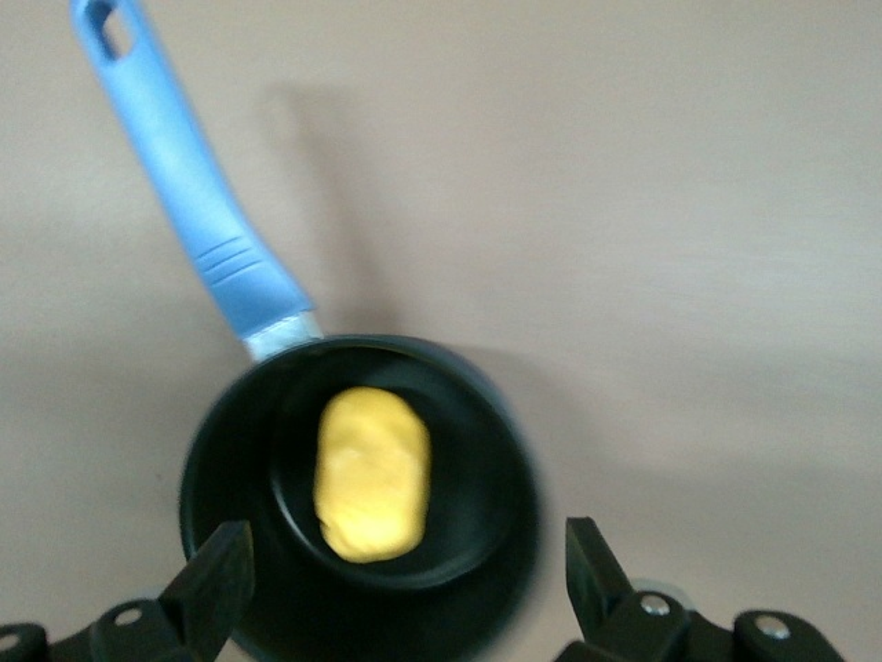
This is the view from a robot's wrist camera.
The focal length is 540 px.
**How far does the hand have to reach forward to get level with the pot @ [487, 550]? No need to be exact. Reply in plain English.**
About 0.13m along the axis.

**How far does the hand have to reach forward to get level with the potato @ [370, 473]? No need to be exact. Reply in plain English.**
About 0.11m along the axis.

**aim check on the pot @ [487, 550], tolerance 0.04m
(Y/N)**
N

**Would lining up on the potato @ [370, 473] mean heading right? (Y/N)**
N

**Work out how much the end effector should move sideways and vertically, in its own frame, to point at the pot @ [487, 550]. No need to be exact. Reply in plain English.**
The gripper should go 0.04m right and 0.08m down.

